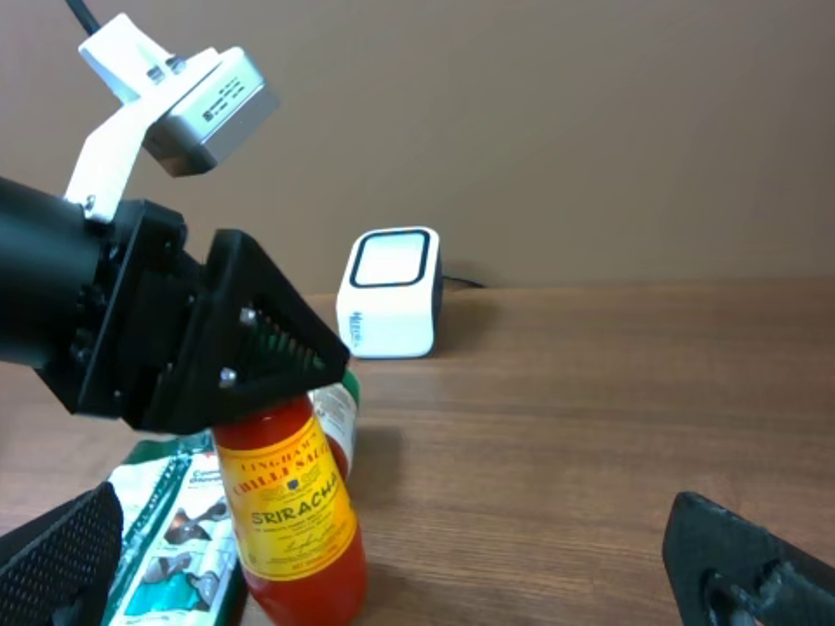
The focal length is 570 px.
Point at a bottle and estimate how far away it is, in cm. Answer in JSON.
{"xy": [300, 538], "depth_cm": 23.9}
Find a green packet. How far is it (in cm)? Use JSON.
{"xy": [180, 588], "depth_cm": 29.9}
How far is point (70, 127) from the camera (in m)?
0.677
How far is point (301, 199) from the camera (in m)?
0.644
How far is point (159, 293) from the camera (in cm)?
16.9
